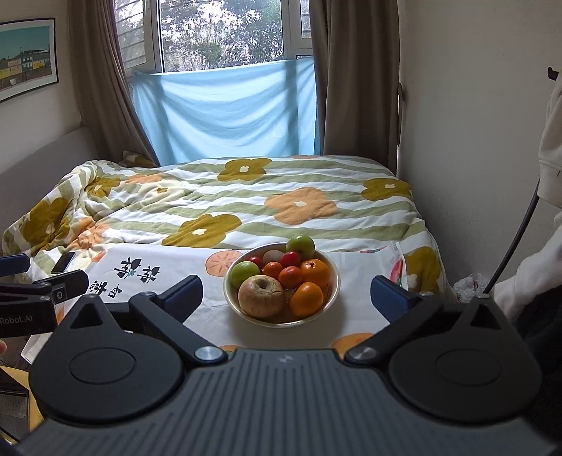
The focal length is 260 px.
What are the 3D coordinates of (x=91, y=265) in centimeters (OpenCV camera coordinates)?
(-47.4, 12.4, 50.8)

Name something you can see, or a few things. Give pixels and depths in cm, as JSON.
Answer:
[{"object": "bowl", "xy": [334, 281], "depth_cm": 43.3}]

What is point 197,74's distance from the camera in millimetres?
1499

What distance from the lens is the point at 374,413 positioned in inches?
1.47

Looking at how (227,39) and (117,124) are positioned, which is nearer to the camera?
(227,39)

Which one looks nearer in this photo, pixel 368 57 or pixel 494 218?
pixel 494 218

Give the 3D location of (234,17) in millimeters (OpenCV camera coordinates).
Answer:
(-321, -1287, 1323)

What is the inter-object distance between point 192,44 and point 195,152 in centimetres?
78.9

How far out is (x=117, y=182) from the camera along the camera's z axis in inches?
50.88

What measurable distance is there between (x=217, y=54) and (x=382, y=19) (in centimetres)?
106.6

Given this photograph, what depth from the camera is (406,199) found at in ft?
3.233

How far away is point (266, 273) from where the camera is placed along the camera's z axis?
1.423ft

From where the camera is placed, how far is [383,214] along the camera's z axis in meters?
0.938

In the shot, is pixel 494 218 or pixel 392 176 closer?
pixel 494 218

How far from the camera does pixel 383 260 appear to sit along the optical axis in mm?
495

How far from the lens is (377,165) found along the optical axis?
1.397 metres

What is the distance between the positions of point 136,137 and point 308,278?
5.827ft

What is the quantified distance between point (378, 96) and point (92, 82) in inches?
76.49
